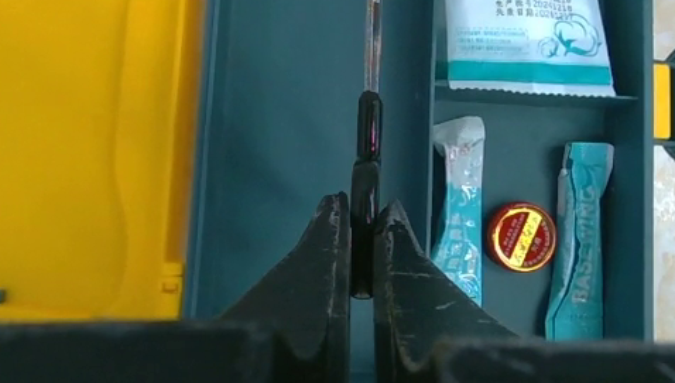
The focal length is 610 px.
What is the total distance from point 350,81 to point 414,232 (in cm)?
6.0

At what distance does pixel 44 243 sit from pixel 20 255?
0.035 ft

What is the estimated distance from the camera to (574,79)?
20.8 cm

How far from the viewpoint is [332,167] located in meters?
0.225

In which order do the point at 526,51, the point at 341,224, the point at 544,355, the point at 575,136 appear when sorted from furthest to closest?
the point at 575,136
the point at 526,51
the point at 341,224
the point at 544,355

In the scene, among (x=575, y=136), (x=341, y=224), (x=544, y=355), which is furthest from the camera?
(x=575, y=136)

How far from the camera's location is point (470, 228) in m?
0.220

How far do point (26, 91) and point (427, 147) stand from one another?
0.541 ft

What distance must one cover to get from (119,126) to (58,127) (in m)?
0.040

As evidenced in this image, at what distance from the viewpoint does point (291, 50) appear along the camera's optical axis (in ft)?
0.740

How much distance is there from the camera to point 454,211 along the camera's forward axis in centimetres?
21.9

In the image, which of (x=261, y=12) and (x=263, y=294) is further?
(x=261, y=12)

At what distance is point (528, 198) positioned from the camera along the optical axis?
22.9 centimetres

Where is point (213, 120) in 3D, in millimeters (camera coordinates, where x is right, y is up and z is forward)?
(-41, 24, 203)

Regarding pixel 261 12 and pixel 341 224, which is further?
pixel 261 12

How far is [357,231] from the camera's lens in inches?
4.83

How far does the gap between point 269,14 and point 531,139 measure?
11.0cm

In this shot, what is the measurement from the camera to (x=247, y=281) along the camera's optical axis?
0.222m

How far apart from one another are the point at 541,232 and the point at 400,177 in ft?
0.182

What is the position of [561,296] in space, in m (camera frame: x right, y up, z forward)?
(0.082, -0.038, 0.224)

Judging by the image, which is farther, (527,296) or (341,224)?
(527,296)

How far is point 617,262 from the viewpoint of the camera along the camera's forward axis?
0.218m

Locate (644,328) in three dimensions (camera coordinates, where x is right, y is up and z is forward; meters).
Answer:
(0.103, -0.046, 0.205)
